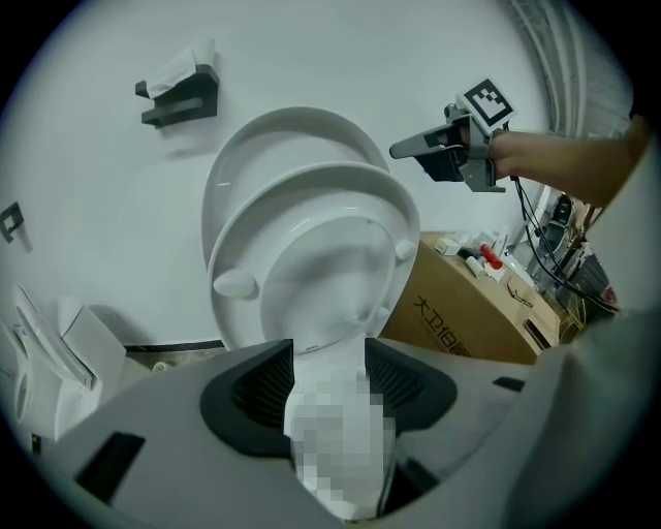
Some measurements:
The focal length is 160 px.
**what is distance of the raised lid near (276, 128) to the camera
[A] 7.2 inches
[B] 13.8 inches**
A

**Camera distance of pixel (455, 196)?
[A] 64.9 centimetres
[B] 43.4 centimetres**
A

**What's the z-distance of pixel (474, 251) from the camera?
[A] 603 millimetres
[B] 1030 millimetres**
A

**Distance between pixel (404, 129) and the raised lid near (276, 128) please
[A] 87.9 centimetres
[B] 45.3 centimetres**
B

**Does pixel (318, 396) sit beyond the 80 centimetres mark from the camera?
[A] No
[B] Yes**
A

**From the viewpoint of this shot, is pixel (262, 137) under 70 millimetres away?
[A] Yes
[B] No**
B

